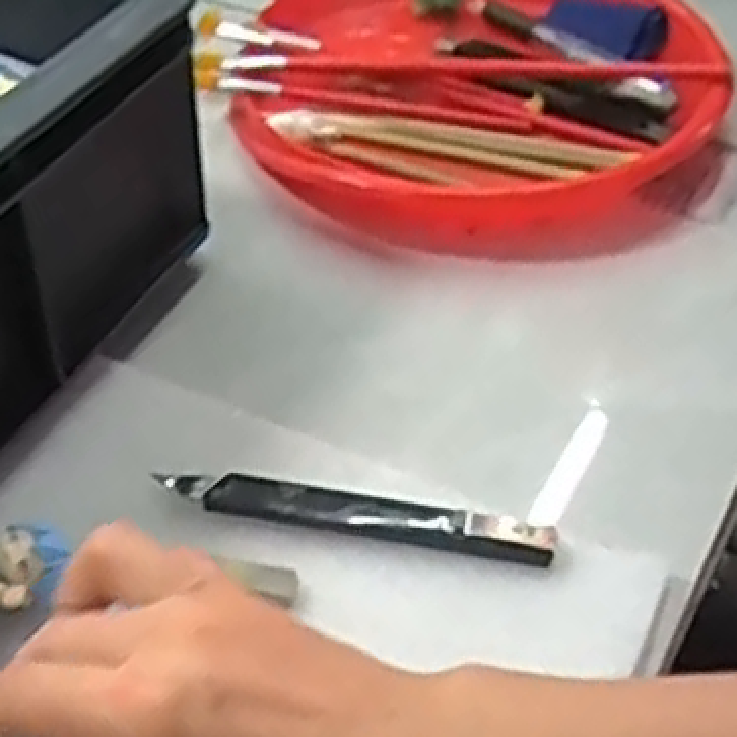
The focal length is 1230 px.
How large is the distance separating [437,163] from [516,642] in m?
0.28

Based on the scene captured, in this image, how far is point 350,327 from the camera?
0.52 meters

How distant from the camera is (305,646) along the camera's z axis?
0.31 m

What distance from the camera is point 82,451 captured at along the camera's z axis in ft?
1.49

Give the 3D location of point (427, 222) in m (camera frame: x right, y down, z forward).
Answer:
(0.027, -0.067, 0.570)

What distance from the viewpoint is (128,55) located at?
1.417 ft

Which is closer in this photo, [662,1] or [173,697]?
[173,697]

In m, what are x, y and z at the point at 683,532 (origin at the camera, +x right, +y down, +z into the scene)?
(0.113, 0.059, 0.445)

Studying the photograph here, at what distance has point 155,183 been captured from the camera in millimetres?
529

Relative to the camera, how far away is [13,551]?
0.39 metres

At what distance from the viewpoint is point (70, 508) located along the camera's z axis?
43.2cm

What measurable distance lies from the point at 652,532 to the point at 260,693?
0.20 meters

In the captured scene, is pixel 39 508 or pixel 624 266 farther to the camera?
pixel 624 266

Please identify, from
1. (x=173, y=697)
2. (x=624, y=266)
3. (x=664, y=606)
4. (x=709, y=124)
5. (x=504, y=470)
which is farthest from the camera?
(x=709, y=124)

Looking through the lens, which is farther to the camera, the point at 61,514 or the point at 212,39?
the point at 212,39

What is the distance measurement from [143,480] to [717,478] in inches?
8.59

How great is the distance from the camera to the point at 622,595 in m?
0.42

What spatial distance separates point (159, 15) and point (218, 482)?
0.17 m

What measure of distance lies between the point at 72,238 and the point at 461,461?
0.20 m

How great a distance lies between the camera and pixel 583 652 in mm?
408

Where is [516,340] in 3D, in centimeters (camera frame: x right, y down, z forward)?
(6.3, -1.2, 52.7)

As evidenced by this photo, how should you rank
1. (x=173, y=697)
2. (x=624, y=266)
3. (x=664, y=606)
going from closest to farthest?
(x=173, y=697) → (x=664, y=606) → (x=624, y=266)

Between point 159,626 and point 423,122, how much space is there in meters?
0.39
